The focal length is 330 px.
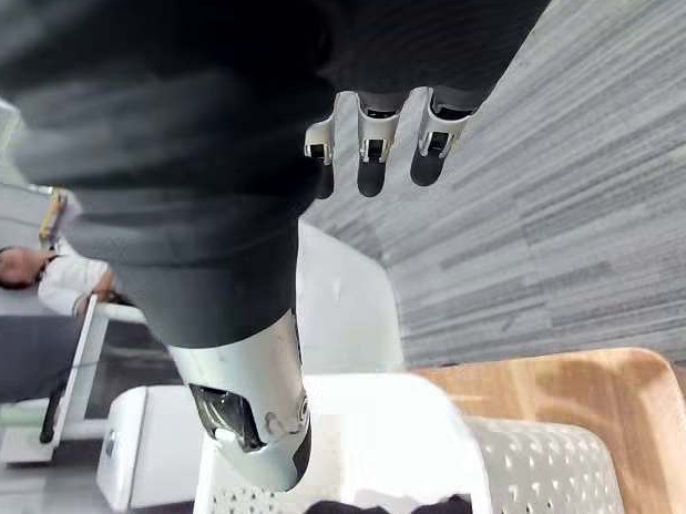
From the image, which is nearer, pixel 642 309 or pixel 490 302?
pixel 642 309

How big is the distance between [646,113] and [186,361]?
892 mm

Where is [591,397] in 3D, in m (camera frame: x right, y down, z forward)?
(0.160, 0.091, 0.217)

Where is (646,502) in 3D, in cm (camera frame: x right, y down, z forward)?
(17.0, 13.7, 18.2)

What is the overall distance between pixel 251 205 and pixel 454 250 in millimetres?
937

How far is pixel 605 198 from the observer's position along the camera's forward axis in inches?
26.44

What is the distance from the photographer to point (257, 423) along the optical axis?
0.077m

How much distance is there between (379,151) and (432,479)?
269mm

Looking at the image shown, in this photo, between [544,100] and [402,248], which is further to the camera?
[402,248]

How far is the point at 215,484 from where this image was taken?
26.7 cm

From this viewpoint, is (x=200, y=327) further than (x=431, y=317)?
No

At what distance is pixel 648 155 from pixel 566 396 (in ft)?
2.105

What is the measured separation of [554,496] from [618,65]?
0.893 metres

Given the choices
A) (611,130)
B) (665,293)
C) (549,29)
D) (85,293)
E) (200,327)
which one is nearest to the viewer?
(200,327)

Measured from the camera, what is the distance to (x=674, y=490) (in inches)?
6.97

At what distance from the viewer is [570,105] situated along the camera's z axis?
773mm

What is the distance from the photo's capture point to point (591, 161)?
2.329 feet

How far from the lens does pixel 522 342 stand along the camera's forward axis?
2.396 ft

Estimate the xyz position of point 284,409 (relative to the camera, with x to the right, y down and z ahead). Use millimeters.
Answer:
(-14, 37, 80)

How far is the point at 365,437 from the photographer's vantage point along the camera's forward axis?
336 millimetres

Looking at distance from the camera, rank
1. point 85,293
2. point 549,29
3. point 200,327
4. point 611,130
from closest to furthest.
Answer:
point 200,327
point 611,130
point 549,29
point 85,293

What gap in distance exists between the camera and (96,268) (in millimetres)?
1093
